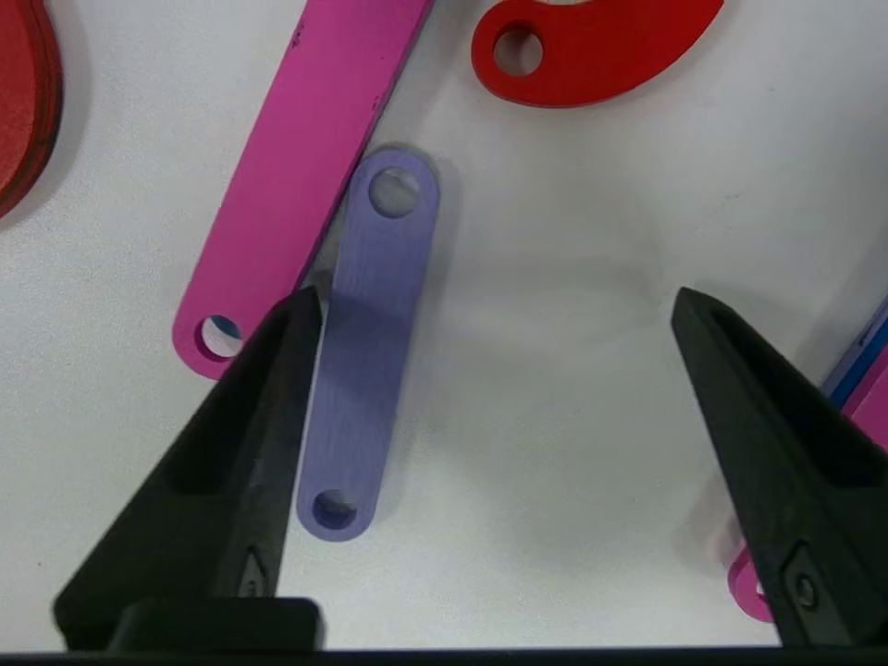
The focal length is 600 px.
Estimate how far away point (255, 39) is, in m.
0.12
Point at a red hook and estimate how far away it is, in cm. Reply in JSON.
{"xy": [611, 40], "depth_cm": 11.3}
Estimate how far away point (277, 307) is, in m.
0.11
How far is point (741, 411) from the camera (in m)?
0.09
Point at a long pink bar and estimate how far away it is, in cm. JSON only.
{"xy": [357, 33], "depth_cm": 10.7}
